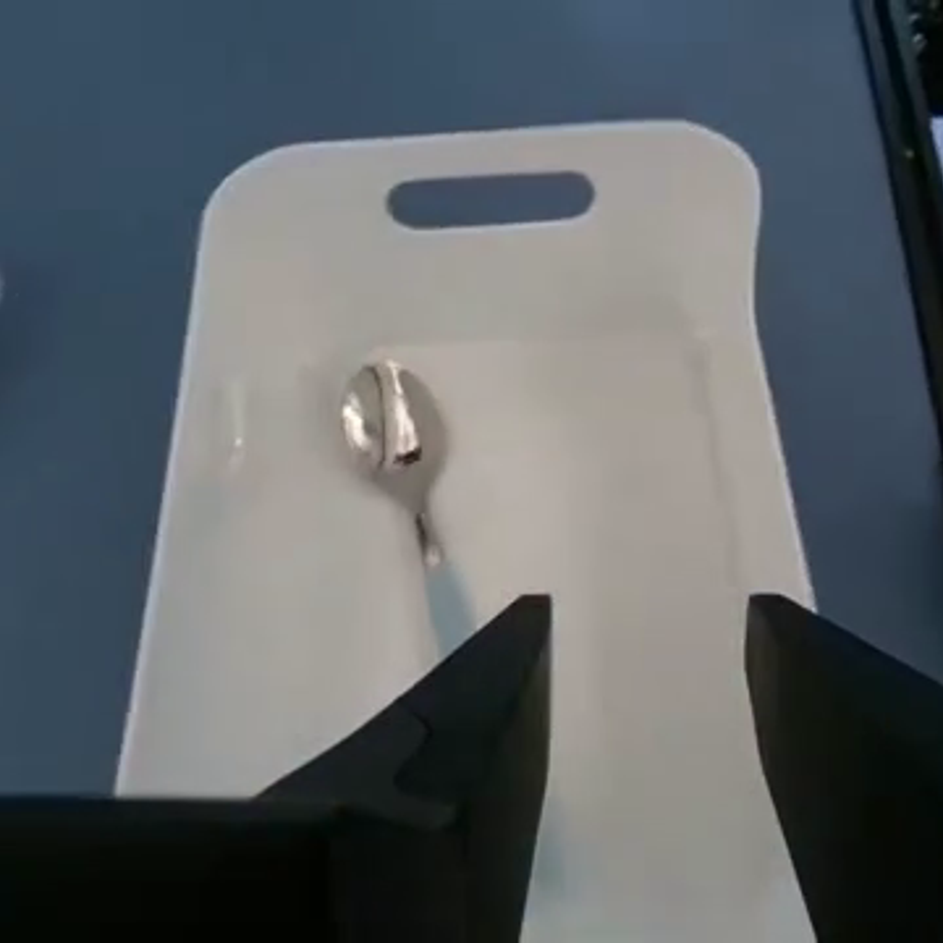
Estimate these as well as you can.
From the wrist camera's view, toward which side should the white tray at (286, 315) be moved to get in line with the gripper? right
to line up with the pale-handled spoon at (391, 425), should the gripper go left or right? left
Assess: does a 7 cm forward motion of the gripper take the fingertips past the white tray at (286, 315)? no
